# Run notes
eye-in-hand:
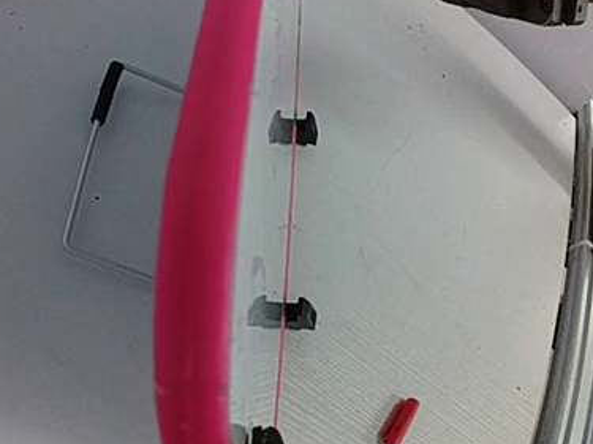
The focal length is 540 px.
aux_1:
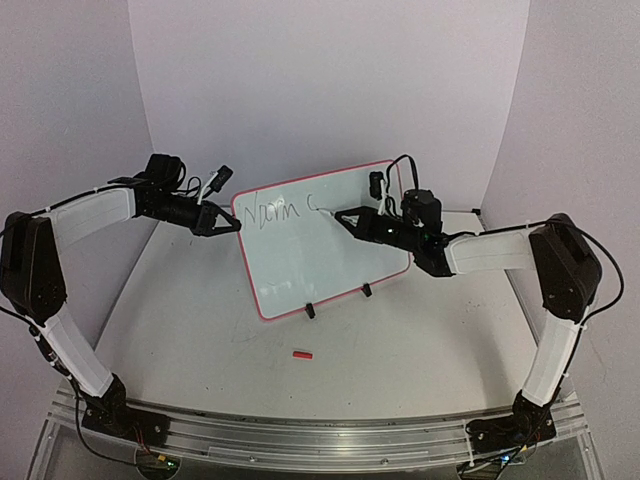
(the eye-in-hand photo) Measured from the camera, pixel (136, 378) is 11.9in away.
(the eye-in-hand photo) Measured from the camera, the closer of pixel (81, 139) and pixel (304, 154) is pixel (81, 139).
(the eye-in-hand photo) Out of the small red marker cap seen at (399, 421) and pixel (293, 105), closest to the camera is the small red marker cap seen at (399, 421).
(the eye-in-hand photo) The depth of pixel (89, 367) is 11.5in.
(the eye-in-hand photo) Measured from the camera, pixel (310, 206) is 16.6in away.
